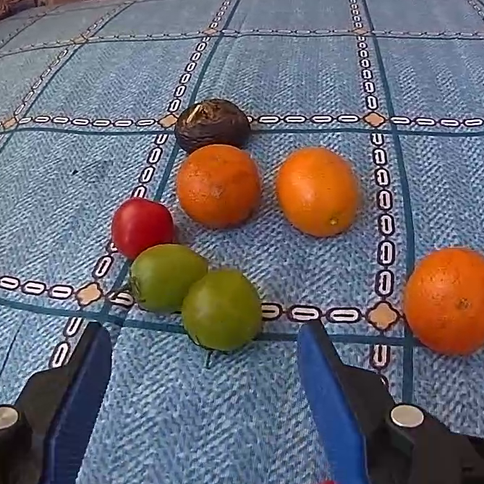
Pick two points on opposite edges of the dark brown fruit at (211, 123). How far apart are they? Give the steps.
Actual size ≈ 4.0 cm
Opposite edges: (175, 128), (247, 120)
Size in the image = sqrt((247 - 175)^2 + (128 - 120)^2) = 72 px
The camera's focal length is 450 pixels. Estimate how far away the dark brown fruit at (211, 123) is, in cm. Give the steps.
Depth = focal length * actual size / size in the image = 450 * 4.0 / 72 = 25.0 cm
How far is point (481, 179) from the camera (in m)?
0.200
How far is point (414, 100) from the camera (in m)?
0.250
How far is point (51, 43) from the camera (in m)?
0.398
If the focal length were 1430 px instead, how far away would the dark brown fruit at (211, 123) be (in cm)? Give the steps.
Depth = focal length * actual size / size in the image = 1430 * 4.0 / 72 = 79.4 cm
